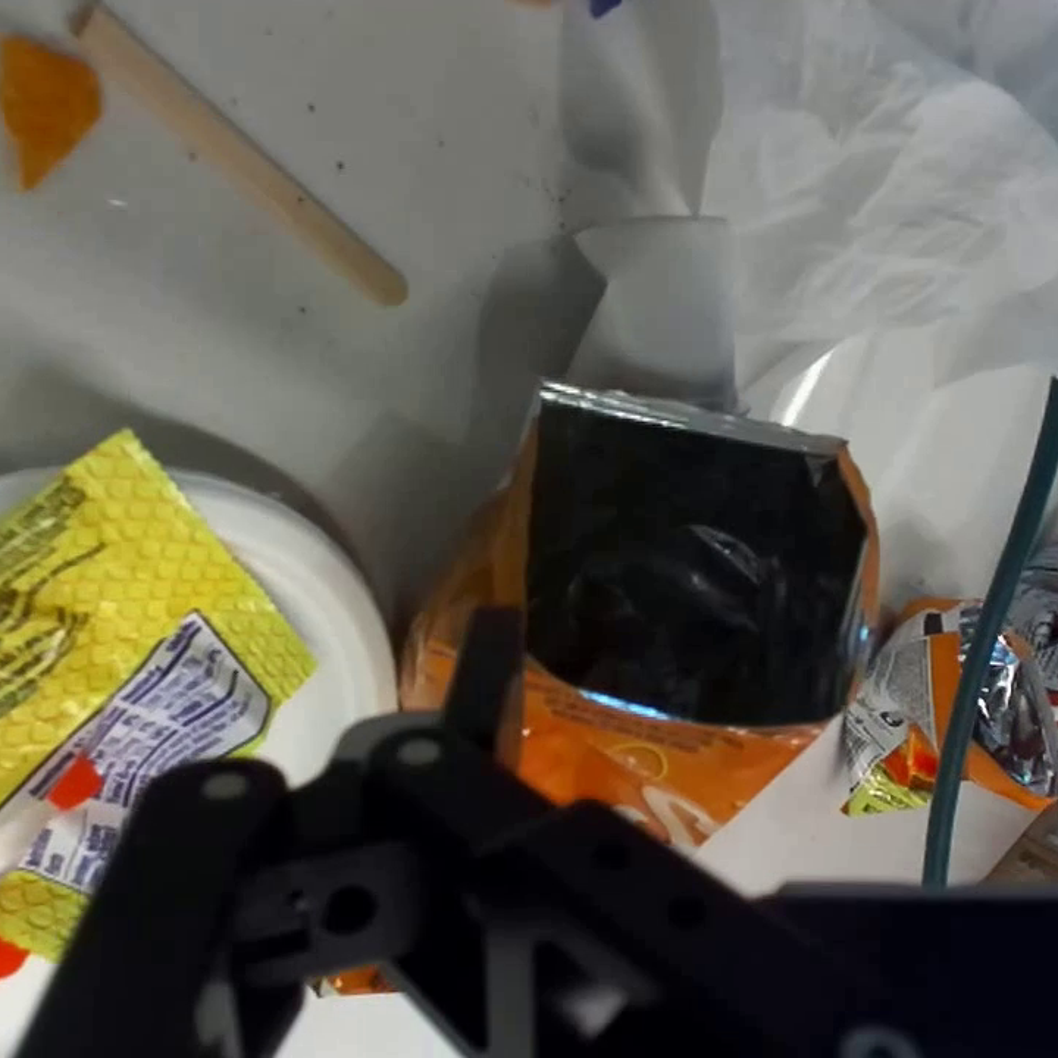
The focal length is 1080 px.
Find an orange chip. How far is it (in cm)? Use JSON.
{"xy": [47, 112], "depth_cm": 16.5}
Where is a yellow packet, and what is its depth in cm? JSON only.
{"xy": [12, 647], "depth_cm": 17.7}
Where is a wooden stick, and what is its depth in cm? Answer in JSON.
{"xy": [247, 155], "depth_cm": 19.1}
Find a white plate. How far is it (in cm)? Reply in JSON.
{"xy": [347, 632], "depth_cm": 22.9}
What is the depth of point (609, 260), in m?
0.248
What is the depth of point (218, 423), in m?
0.206
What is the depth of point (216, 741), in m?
0.212
